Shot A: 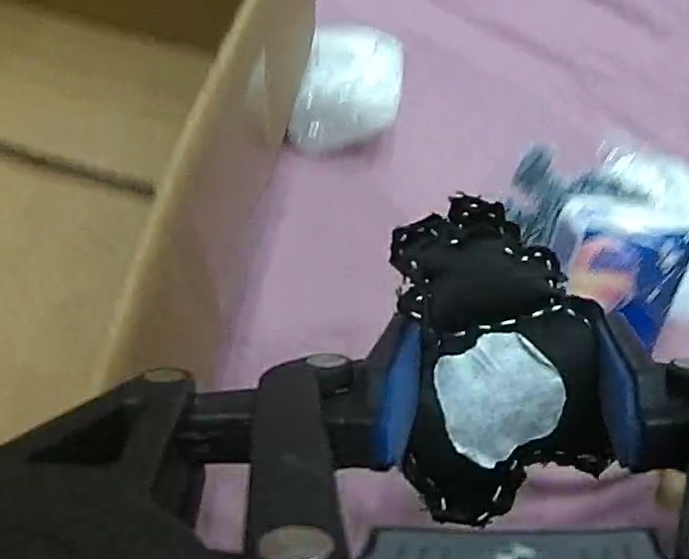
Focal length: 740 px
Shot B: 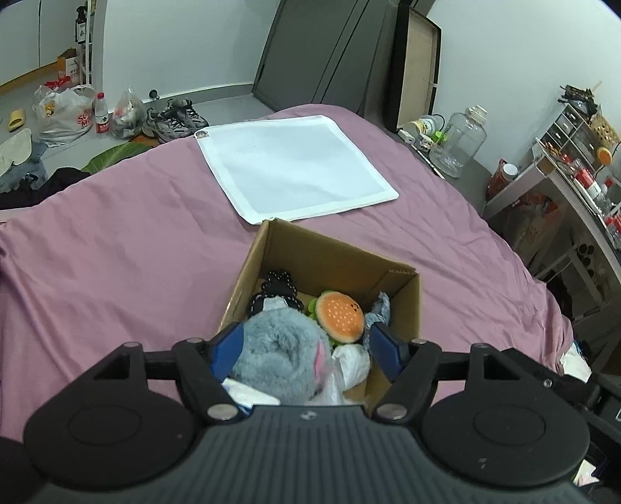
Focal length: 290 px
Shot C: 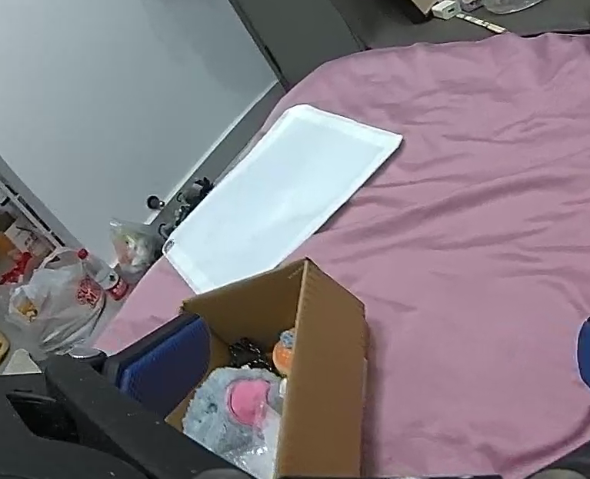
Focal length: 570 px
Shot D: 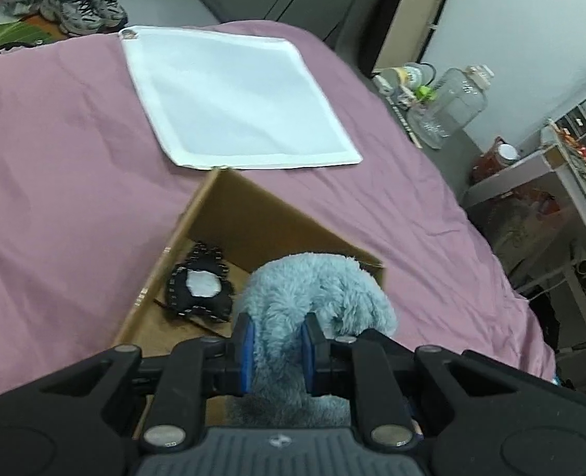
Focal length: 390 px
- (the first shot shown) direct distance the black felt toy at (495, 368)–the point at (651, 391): 37 mm
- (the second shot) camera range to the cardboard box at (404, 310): 255 mm
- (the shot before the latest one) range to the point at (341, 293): 453 mm
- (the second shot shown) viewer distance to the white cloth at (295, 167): 447 mm
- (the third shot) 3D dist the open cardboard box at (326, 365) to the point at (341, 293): 70 mm
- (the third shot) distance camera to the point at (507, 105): 593 mm
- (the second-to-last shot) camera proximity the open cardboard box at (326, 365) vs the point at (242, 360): the open cardboard box at (326, 365)
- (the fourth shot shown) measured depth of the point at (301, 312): 145 mm
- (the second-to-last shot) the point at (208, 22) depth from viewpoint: 1762 mm
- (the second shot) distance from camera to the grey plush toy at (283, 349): 214 mm
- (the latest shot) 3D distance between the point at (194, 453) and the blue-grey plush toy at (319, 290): 103 mm
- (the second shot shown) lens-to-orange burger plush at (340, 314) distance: 275 mm
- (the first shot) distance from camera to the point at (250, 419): 98 mm
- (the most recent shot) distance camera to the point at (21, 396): 60 mm
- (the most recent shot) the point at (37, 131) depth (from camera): 286 mm
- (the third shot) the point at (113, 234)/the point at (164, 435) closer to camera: the point at (164, 435)
